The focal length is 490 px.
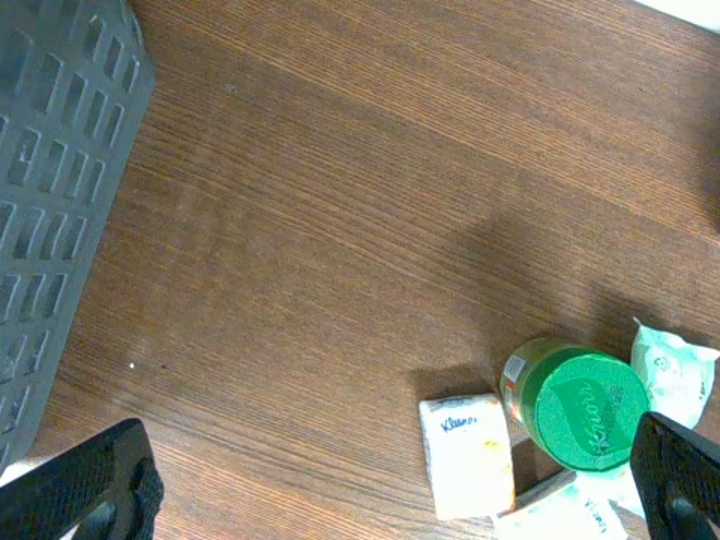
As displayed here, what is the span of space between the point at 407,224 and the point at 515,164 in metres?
0.091

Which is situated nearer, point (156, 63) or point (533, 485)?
point (533, 485)

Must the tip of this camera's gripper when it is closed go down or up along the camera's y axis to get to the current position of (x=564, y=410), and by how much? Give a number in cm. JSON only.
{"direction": "down", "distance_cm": 4.4}

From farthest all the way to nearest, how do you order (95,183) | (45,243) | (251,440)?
(251,440)
(95,183)
(45,243)

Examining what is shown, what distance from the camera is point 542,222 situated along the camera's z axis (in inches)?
13.65

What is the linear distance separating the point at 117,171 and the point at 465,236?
24.9 cm

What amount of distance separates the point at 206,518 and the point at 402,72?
13.78 inches

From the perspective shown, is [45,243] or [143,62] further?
[143,62]

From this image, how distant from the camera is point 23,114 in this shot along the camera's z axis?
0.783ft

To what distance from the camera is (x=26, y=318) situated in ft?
0.975

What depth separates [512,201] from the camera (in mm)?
348

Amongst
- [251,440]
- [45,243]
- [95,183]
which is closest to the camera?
[45,243]

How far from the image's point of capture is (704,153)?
0.342 m

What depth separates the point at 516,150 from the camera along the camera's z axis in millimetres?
349

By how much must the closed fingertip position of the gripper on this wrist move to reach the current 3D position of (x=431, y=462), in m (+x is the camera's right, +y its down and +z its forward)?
(0.042, 0.096, 0.229)

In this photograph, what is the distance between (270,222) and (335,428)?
15.4 centimetres

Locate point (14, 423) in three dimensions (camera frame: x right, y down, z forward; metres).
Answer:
(-0.218, 0.097, 0.322)

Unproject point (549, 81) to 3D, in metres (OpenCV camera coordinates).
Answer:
(0.141, -0.139, 0.350)

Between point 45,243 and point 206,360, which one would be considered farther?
point 206,360

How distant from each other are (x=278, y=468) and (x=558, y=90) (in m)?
0.342

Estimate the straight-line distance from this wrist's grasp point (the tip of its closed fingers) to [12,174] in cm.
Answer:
24.2

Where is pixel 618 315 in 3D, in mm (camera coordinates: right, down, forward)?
(189, 33, 341)

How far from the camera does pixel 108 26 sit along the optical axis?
0.929 feet

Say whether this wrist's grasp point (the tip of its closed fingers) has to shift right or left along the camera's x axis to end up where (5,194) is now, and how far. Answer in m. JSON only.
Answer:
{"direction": "left", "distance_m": 0.176}

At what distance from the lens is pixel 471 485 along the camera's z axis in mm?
319

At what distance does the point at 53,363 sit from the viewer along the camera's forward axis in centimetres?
34.9

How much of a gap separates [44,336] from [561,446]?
324 millimetres
